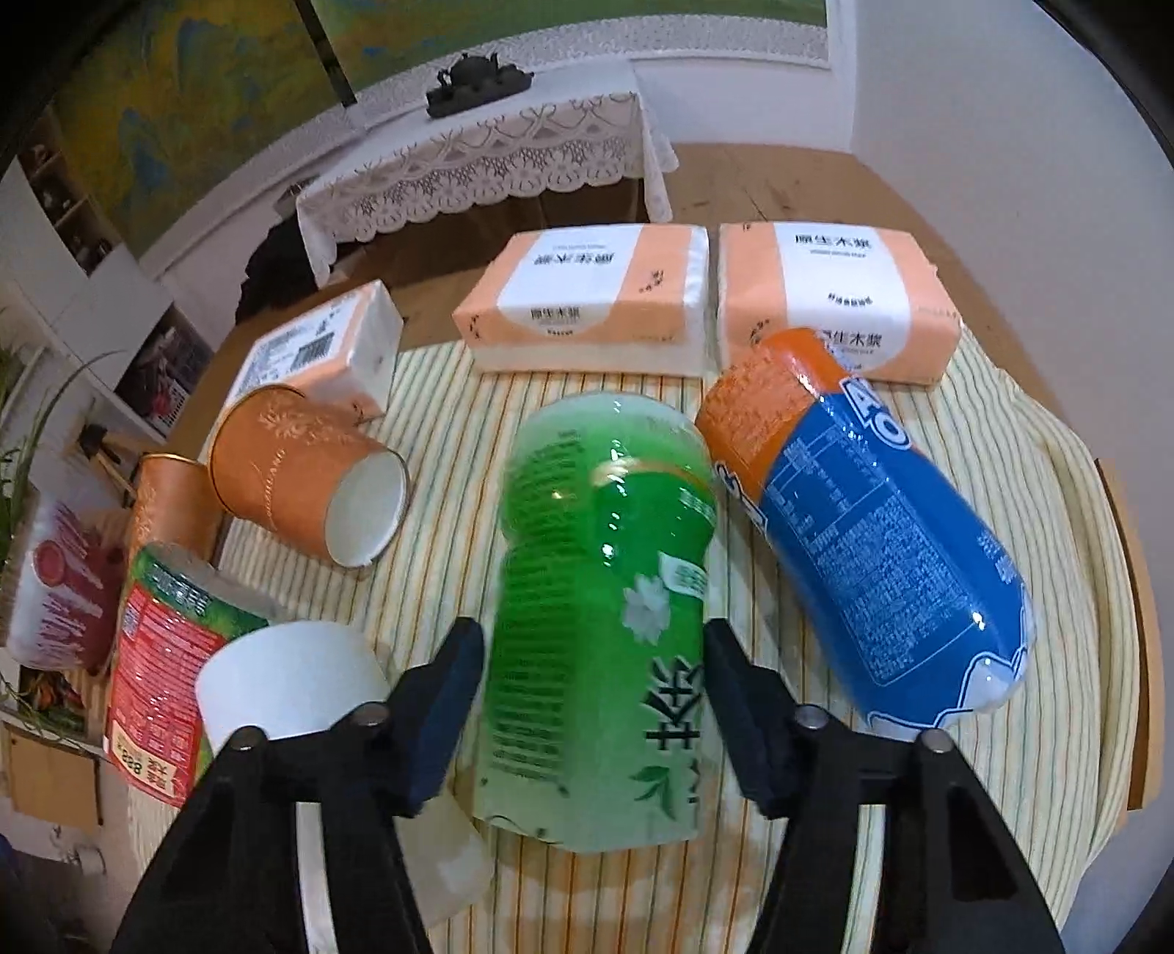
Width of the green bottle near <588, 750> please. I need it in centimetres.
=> ~5.2 centimetres
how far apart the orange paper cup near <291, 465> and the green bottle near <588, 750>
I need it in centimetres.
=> ~15.1 centimetres
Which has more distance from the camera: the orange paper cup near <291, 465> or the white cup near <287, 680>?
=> The orange paper cup
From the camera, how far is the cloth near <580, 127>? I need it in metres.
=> ~0.563 metres
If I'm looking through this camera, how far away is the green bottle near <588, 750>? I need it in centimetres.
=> ~8.6 centimetres
